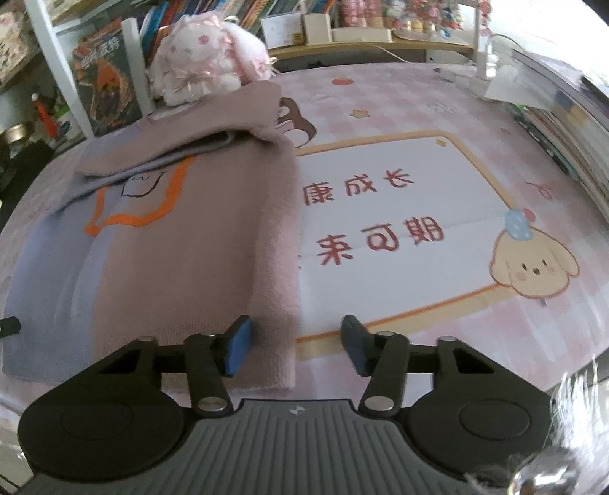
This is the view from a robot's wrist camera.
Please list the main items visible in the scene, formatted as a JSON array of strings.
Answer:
["folded garment", "printed desk mat", "plush toy", "books", "stack of papers", "shelf", "black gripper"]
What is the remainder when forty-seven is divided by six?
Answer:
The remainder is five.
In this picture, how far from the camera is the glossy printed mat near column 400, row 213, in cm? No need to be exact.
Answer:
Roughly 21 centimeters.
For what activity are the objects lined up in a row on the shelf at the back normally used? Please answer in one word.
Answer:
Reading
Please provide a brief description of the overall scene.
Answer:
A black two-fingered gripper is positioned in front of a desk covered with a pink and white checked mat bearing cartoon animals and red Chinese characters. A partly folded pink and grey-blue garment lies on the left side of the mat. Behind it are a white and pink plush toy, a row of books and some small decorations, while papers are stacked on the right.
